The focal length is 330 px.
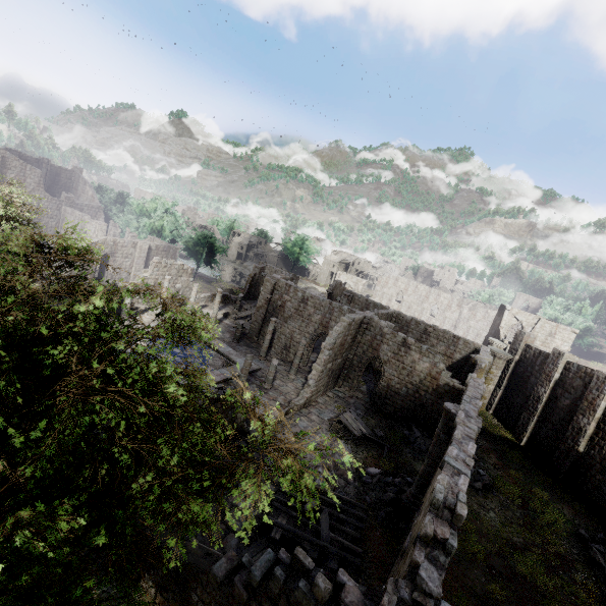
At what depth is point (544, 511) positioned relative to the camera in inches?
763

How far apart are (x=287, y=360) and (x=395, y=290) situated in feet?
166

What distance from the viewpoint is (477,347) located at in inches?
1234

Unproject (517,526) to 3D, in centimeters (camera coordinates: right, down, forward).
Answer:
(1176, 1220, 1779)

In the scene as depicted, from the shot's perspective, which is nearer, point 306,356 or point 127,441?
point 127,441

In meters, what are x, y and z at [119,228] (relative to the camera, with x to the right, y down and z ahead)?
(-33.56, -13.59, 60.30)

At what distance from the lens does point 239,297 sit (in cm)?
4042

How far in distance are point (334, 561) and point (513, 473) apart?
655 inches

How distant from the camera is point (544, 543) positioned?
55.2 ft

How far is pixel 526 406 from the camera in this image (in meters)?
27.7

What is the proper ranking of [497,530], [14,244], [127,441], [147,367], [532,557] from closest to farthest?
[147,367] → [14,244] → [127,441] → [532,557] → [497,530]

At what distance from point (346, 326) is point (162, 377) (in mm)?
19635

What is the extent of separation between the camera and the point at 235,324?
3616 cm

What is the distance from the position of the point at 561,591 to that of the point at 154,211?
237 ft

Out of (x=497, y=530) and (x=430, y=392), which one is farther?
(x=430, y=392)

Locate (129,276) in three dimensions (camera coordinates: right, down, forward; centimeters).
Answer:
(-2286, -347, 4360)

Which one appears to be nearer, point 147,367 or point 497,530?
point 147,367

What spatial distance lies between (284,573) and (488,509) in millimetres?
15851

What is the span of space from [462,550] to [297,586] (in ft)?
38.7

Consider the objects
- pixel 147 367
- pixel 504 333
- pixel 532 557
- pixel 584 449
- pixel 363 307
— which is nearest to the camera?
pixel 147 367

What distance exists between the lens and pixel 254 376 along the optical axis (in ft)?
85.7

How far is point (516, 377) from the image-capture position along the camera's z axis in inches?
1192

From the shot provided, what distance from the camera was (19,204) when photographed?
18.1 meters
